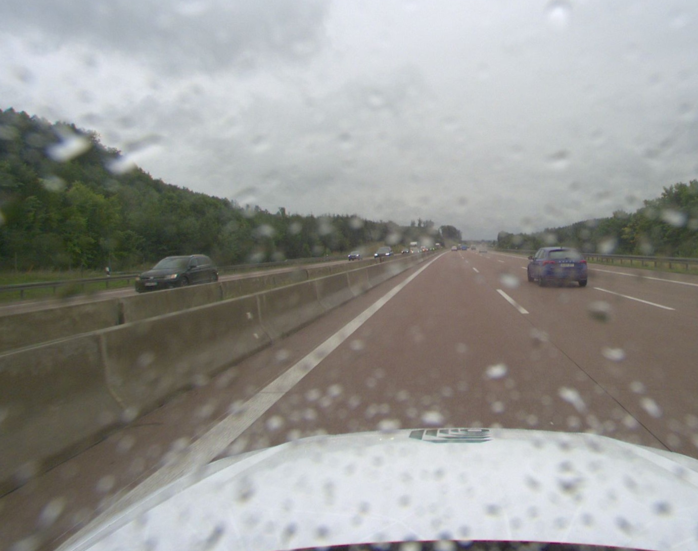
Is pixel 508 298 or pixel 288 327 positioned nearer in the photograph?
pixel 288 327

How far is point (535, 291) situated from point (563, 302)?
3.24 metres

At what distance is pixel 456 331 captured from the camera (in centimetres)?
867

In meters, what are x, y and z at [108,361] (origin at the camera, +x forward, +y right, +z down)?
(4.97, -2.07, 0.74)

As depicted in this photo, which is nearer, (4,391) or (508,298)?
(4,391)

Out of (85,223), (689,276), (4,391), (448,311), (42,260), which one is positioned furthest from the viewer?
(85,223)

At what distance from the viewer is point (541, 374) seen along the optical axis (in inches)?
213

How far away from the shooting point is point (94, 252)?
54885 millimetres

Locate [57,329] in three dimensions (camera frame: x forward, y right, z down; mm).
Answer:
(7559, -3781, 678)

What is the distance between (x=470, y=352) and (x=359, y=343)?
182 cm

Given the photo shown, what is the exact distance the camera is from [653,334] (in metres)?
7.41

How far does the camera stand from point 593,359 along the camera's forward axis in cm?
603

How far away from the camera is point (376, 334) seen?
8602 millimetres

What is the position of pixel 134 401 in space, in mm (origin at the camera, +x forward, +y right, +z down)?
(5036, -1869, 1115)

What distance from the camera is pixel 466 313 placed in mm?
10703

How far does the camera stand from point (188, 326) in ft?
20.6

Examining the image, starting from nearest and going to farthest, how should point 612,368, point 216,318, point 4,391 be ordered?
1. point 4,391
2. point 612,368
3. point 216,318

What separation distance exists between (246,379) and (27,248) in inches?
1983

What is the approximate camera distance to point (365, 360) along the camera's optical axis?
22.3ft

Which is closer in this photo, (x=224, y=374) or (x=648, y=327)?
(x=224, y=374)

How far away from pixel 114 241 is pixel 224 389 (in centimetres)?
5707

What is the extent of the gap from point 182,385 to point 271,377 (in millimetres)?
929

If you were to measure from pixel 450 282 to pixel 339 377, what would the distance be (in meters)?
15.0
